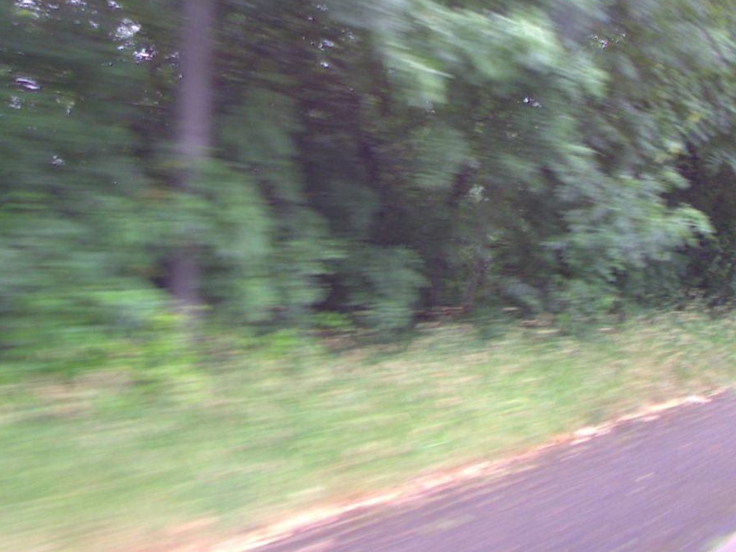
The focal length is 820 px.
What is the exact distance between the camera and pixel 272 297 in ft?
21.1

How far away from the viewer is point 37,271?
4.92m

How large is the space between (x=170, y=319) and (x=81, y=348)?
86 centimetres

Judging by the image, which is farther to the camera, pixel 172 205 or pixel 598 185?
pixel 598 185

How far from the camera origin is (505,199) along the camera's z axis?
9681 mm

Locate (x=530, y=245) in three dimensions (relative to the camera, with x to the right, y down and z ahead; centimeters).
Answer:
(196, -37, 1062)

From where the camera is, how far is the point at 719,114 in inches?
438

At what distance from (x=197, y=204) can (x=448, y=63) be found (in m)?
2.34

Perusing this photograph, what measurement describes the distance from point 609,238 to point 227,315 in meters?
3.53

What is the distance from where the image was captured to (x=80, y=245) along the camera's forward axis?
18.6ft

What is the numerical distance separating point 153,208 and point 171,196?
30 centimetres

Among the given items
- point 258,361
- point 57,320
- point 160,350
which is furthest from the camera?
point 258,361

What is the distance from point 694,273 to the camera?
1433cm

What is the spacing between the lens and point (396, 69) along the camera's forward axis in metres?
5.70

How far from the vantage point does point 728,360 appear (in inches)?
374

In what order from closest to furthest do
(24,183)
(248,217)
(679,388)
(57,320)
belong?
(57,320) → (24,183) → (248,217) → (679,388)

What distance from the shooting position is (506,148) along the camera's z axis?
7.64m

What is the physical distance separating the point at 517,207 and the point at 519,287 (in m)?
0.98

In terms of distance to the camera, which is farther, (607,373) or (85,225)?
(607,373)

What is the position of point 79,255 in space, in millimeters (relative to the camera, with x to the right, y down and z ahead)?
(-1946, -129, 5317)

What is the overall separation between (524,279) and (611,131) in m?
1.84

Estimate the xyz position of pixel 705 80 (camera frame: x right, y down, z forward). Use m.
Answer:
(4.26, -2.44, 11.32)
